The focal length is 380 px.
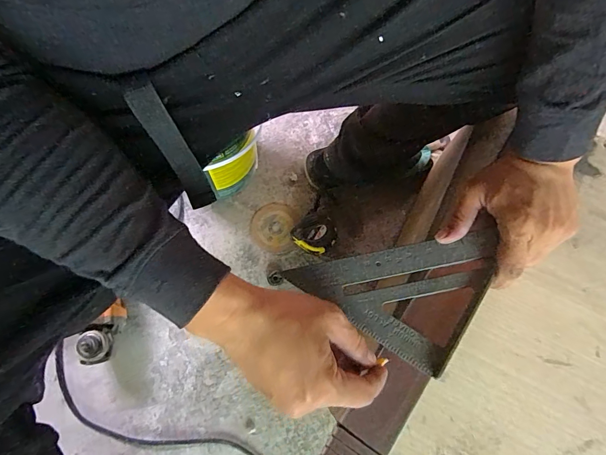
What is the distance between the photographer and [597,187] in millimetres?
472

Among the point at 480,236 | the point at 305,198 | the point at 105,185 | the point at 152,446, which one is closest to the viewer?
the point at 105,185

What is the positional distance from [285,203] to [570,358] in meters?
0.48

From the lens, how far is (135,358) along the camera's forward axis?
24.33 inches

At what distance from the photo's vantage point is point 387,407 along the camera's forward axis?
13.45 inches

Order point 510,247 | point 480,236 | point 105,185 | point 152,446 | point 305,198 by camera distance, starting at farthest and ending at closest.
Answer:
point 305,198 → point 152,446 → point 480,236 → point 510,247 → point 105,185

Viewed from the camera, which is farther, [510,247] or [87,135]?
[510,247]

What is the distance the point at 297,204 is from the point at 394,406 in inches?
17.04

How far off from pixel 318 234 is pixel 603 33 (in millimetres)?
456

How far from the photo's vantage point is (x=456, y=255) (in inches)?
15.15

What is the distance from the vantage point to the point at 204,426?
0.59 m

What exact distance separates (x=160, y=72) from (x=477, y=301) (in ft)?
1.13

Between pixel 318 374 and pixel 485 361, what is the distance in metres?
0.24

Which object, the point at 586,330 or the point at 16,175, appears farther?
the point at 586,330

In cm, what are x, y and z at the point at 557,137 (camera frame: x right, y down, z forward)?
(22.5, -8.0, 33.6)

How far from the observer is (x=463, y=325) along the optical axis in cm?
35.8

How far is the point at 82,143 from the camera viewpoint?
26.2 centimetres

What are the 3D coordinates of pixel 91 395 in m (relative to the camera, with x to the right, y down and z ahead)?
(-0.333, 0.263, 0.594)

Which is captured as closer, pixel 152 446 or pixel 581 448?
pixel 581 448

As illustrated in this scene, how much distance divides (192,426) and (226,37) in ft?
1.83

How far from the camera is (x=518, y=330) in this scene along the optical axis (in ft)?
1.37

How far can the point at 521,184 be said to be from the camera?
0.35 metres

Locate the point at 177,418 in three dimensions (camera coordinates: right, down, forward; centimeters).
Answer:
(-19.8, 30.0, 59.5)
